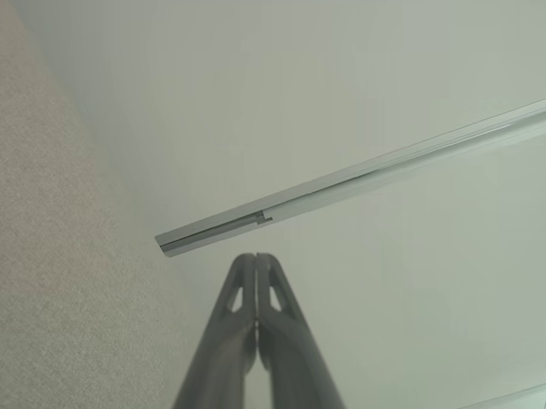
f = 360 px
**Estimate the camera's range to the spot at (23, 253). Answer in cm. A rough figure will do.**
Around 21 centimeters

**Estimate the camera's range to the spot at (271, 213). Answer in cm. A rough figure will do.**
Around 80 centimeters

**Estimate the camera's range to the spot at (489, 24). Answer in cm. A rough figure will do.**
Around 62 centimeters

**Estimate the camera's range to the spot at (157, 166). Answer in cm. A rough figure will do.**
Around 71 centimeters

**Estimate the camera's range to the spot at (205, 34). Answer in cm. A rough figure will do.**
Around 62 centimeters

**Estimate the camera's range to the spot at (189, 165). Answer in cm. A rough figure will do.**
Around 72 centimeters

